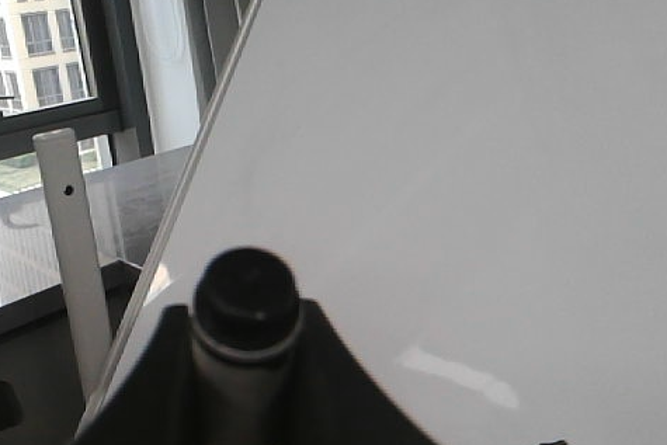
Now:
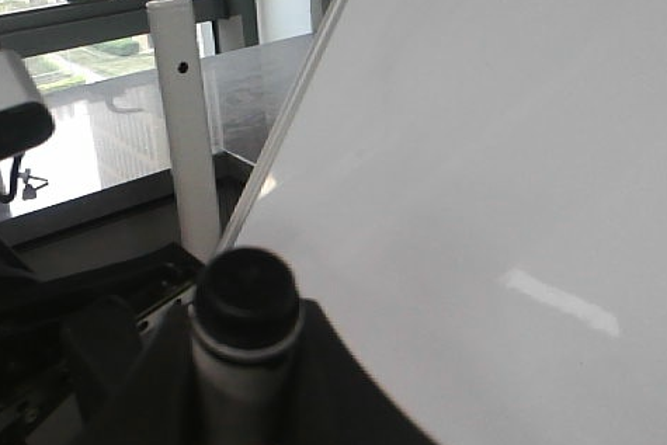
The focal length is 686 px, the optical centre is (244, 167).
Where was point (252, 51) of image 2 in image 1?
[146, 161]
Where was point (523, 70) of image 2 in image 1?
[346, 184]
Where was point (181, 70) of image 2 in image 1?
[67, 193]
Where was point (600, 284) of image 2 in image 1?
[409, 354]
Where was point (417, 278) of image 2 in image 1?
hidden
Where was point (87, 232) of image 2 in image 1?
out of view
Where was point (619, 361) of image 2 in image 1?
[426, 417]
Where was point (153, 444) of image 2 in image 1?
on the gripper
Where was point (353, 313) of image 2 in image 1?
hidden
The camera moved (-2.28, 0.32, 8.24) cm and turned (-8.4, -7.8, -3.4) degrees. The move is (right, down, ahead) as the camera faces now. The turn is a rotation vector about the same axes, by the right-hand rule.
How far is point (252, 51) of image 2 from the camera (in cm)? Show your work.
Match in image 1: (146, 161)
Lens distortion: small
Corrected for the turn = (146, 161) rotated by (8.4, 7.8, 3.4) degrees = (243, 57)
Shift in x = 243 − 252 = -9 px, too small to triangulate
Depth by eye ≈ 178.9 cm
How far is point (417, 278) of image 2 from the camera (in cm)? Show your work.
Match in image 1: hidden, so can't triangulate
Depth by eye ≈ 45.4 cm
